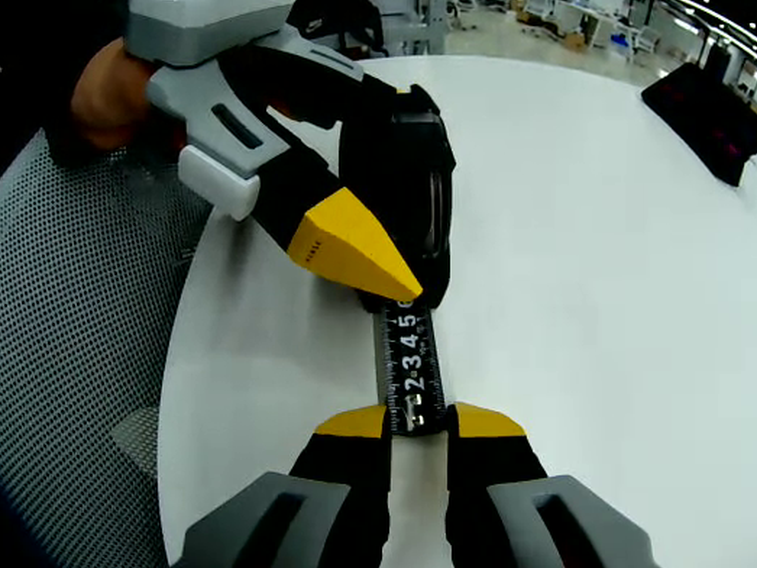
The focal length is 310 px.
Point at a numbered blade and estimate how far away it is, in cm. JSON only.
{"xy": [414, 399], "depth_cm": 10.8}
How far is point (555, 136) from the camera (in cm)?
26.6
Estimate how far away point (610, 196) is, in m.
0.22
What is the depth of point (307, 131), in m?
0.27
